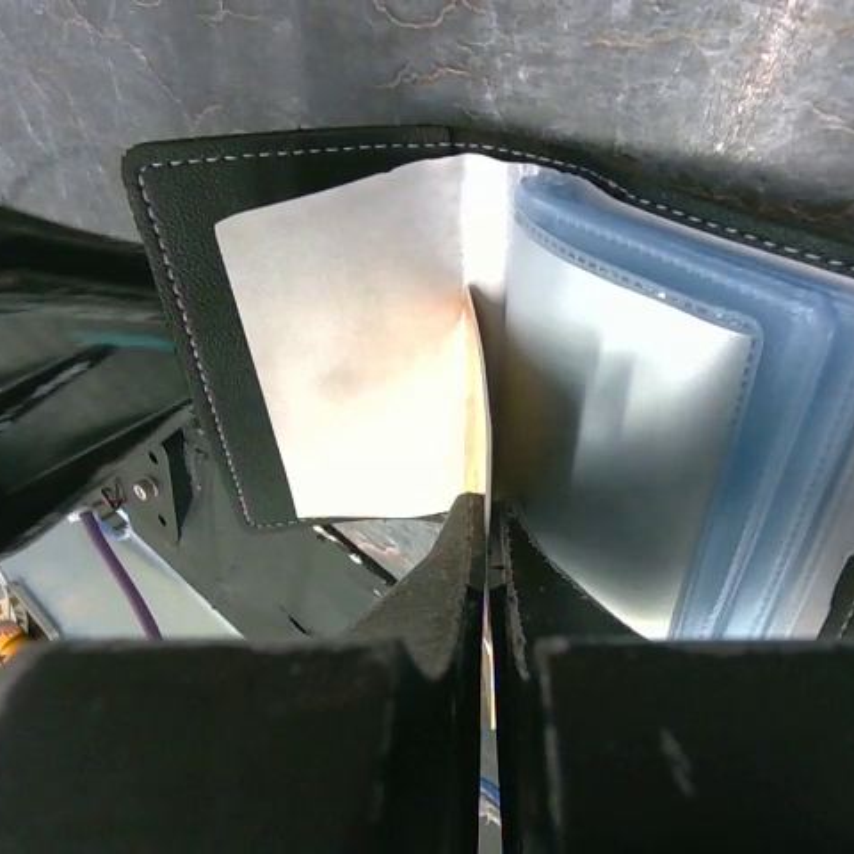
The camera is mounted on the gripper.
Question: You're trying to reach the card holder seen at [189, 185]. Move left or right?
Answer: left

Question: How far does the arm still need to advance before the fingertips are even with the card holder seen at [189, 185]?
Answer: approx. 3.0 centimeters

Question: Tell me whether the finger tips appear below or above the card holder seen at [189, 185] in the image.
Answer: below

